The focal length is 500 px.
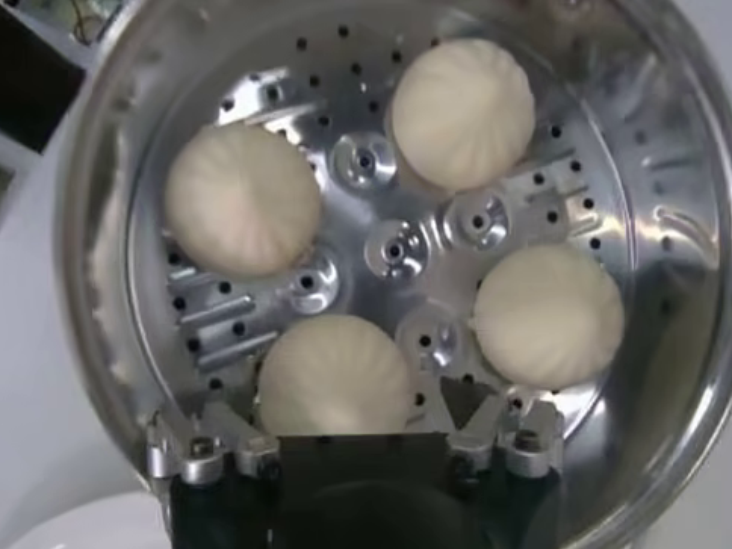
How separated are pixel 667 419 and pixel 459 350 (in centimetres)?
9.9

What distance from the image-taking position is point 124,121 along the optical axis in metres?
0.216

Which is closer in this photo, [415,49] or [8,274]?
[415,49]

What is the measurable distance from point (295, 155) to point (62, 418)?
29.5cm

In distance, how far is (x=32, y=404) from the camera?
0.371m

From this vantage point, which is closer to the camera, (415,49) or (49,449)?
(415,49)

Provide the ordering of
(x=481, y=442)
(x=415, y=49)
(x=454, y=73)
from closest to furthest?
(x=481, y=442) → (x=454, y=73) → (x=415, y=49)

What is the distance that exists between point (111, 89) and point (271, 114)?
91mm

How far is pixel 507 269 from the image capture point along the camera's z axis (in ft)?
0.826

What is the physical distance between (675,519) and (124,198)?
495mm

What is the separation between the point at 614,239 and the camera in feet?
0.961

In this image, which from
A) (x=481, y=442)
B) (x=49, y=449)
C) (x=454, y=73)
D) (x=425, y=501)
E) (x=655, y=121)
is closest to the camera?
(x=425, y=501)

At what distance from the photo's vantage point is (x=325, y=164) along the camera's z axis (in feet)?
0.902

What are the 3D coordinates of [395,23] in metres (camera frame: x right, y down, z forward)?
(0.016, -0.142, 0.286)

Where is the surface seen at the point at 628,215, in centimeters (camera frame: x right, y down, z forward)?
(14.8, -3.3, 29.1)

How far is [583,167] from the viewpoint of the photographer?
0.300m

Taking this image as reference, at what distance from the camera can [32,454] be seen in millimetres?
367

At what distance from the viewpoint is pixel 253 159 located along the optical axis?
22.4cm

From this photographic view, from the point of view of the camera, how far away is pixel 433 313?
0.911 ft

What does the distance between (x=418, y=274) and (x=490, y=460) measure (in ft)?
0.470

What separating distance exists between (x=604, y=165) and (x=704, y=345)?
11.8 centimetres

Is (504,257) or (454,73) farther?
(504,257)

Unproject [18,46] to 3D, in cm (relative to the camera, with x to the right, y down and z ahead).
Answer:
(-54.5, -35.8, 75.7)
